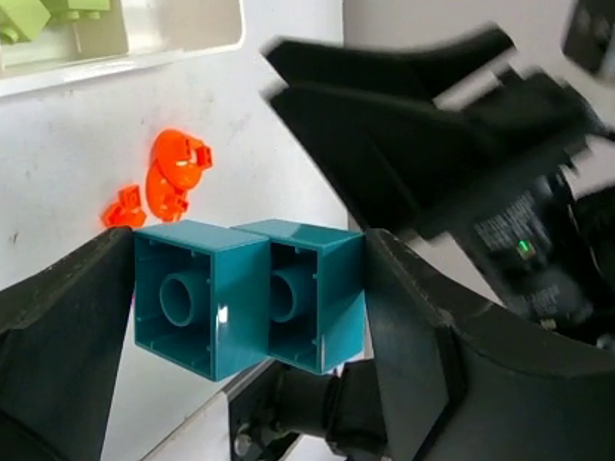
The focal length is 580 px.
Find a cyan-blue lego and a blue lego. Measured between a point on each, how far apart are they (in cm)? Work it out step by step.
Cyan-blue lego: at (228, 298), depth ~ 13.3 cm
Blue lego: at (317, 301), depth ~ 14.0 cm
Difference across the image ~ 2.1 cm
Depth difference = 14.0 - 13.3 = 0.7 cm
Distance = sqrt(difference across the image**2 + depth difference**2) = sqrt(2.1**2 + 0.7**2) = 2.2 cm
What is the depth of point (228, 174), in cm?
51.3
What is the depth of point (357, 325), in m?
0.149
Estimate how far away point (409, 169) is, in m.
0.238
